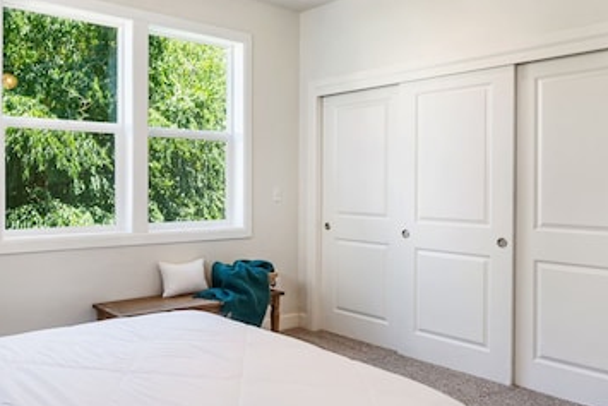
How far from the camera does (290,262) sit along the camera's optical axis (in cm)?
473

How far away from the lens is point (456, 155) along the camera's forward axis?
3846 mm

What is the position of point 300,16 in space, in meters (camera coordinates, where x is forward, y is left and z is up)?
(4.69, 0.05, 1.59)

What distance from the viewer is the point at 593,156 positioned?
10.9ft

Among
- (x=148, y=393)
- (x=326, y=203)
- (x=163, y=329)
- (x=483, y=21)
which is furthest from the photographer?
(x=326, y=203)

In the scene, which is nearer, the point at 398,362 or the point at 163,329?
the point at 163,329

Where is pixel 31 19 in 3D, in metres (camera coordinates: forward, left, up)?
(3.20, 1.71, 1.15)

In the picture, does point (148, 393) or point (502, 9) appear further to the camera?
point (502, 9)

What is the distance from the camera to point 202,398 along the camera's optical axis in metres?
1.56

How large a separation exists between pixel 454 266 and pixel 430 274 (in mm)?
191

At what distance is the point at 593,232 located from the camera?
333 centimetres

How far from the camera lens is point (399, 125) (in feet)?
13.6

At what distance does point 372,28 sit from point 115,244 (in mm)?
2458

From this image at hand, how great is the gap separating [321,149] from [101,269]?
82.1 inches

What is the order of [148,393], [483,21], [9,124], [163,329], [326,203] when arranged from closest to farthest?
[148,393] < [163,329] < [9,124] < [483,21] < [326,203]

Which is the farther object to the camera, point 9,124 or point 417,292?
point 417,292

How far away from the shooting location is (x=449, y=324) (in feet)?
12.8

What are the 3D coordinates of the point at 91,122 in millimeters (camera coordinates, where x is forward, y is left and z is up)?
(3498, 1428, 541)

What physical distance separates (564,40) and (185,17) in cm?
240

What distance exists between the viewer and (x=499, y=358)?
3.67 meters

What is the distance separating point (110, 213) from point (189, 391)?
2337 mm

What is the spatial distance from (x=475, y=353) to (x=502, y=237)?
2.56 ft

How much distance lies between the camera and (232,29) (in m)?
4.20
